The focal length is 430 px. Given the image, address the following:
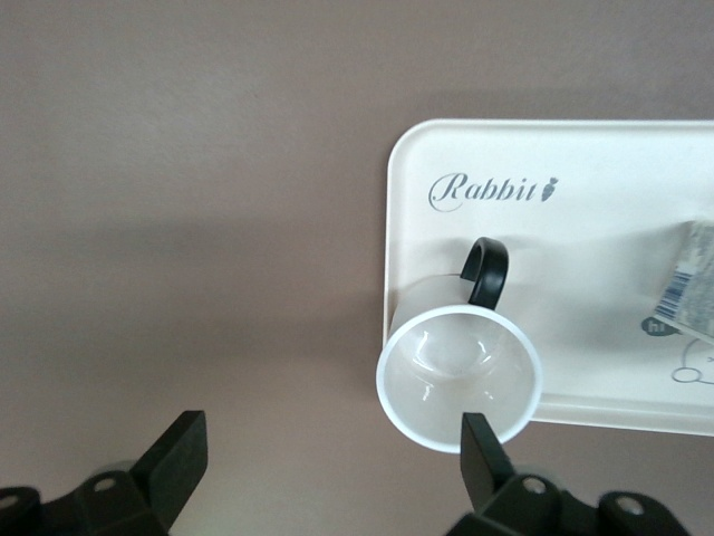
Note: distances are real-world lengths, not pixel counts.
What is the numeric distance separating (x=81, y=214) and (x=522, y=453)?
16.35 inches

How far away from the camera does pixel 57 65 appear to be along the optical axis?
12.83 inches

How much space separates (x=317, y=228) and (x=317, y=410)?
0.519ft

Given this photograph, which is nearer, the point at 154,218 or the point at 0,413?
the point at 154,218

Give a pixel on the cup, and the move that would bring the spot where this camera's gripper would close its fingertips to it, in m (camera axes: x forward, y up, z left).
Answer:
[460, 377], offset (0.176, -0.021, -0.089)

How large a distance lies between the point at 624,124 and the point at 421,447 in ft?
0.943

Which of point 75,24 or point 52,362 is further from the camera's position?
point 52,362

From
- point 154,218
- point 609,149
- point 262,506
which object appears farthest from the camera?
point 262,506

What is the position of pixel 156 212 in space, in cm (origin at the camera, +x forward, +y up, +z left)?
(34.6, 4.8, 16.4)

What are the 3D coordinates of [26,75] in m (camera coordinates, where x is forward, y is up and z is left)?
(0.331, 0.152, 0.258)

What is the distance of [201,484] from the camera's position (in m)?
0.412

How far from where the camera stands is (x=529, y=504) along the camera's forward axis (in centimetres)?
9.8

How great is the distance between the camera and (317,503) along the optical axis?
1.305 feet

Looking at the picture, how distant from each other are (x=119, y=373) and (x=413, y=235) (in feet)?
0.963

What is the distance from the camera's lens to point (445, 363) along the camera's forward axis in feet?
1.117

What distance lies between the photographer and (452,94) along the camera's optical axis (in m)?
0.293

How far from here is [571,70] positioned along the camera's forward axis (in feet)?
0.918

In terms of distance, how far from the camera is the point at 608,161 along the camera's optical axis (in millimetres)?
289
